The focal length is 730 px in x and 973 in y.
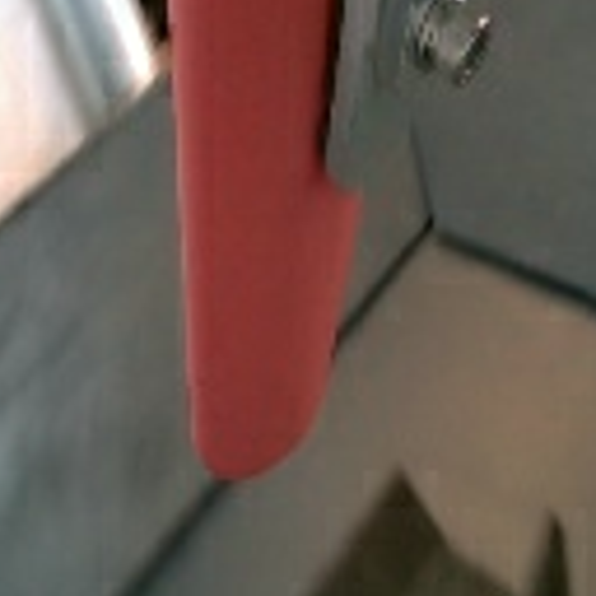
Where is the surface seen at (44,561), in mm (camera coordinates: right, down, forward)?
(-162, 125, 463)

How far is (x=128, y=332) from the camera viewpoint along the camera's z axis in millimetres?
513

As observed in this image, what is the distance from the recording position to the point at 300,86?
0.431 ft

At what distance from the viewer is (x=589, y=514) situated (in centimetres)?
42.4

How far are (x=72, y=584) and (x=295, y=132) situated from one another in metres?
0.391

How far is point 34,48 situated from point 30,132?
0.176ft

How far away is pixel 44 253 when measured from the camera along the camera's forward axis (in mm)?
510

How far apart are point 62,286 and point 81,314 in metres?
0.020

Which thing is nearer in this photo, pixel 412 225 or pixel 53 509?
pixel 53 509

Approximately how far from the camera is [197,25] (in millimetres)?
127

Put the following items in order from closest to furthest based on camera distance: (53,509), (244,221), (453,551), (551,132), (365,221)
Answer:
(244,221)
(453,551)
(53,509)
(551,132)
(365,221)

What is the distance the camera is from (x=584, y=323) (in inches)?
19.86

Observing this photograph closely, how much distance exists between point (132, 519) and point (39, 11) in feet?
1.063

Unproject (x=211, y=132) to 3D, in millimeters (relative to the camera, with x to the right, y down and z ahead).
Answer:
(-17, -24, 140)

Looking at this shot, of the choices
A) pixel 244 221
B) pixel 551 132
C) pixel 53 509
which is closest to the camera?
pixel 244 221

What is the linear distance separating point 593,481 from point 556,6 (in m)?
0.260

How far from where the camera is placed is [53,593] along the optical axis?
18.10 inches

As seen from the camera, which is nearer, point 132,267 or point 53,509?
point 53,509

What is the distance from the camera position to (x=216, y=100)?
0.134 metres

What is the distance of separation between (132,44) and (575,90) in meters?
0.356

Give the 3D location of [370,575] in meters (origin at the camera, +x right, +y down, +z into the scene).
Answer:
(0.038, 0.112, 0.412)

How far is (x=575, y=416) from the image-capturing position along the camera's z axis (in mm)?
464

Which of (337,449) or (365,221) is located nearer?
(337,449)
